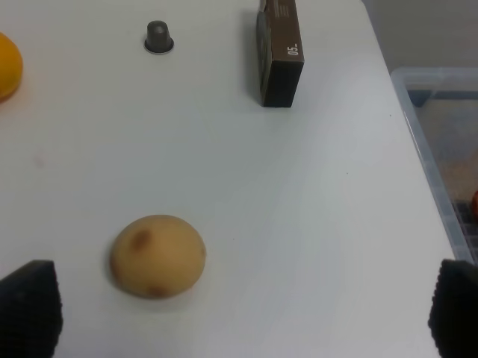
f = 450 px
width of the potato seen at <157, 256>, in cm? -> 8 centimeters
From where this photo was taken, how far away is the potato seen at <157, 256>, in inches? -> 13 inches
